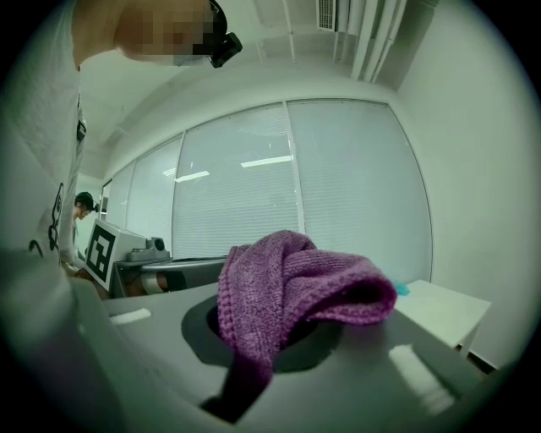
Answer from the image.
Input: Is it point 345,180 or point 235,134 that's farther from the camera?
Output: point 235,134
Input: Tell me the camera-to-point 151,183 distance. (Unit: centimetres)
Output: 119.5 cm
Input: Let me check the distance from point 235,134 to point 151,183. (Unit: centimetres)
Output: 116.2 cm
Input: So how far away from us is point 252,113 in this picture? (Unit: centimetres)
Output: 103.3 cm
